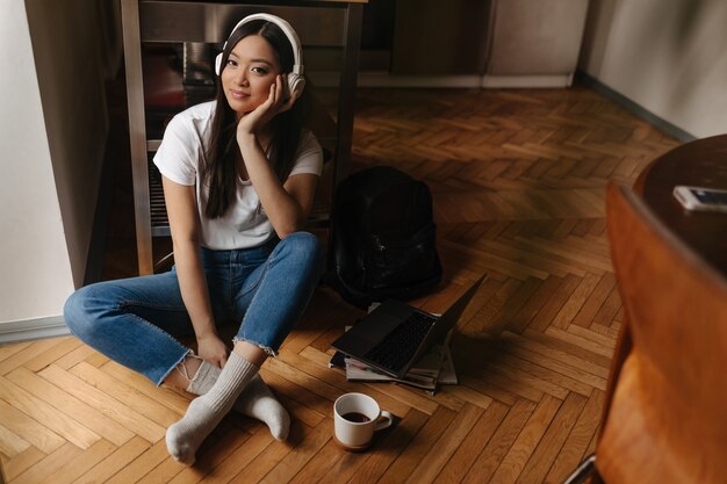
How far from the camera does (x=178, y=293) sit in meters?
1.62

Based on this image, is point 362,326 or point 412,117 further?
point 412,117

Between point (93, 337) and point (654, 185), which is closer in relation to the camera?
point (654, 185)

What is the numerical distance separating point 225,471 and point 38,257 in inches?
26.0

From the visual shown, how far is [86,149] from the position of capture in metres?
2.12

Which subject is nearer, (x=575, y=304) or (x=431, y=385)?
(x=431, y=385)

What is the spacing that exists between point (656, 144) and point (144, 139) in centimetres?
242

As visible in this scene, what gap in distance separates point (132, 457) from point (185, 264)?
1.32ft

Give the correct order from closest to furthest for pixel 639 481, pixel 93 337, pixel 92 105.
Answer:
1. pixel 639 481
2. pixel 93 337
3. pixel 92 105

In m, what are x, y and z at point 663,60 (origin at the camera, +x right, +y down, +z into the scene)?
(1.44, -0.87, 3.48)

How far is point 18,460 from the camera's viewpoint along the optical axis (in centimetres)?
138

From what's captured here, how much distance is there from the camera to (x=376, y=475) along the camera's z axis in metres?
1.41

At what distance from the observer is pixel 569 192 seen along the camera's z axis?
9.00ft

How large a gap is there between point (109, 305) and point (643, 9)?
10.3ft

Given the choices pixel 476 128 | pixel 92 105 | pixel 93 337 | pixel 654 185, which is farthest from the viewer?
pixel 476 128

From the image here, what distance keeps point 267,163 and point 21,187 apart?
1.72 feet

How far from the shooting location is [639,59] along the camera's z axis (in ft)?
12.0

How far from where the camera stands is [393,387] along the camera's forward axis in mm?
1649

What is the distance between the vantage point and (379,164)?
282 centimetres

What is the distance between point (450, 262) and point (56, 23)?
4.11ft

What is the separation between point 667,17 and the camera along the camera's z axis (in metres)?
3.45

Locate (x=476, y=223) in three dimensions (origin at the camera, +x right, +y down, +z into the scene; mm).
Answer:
(382, -63, 2451)

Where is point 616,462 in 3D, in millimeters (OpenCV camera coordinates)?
(296, 259, 851)
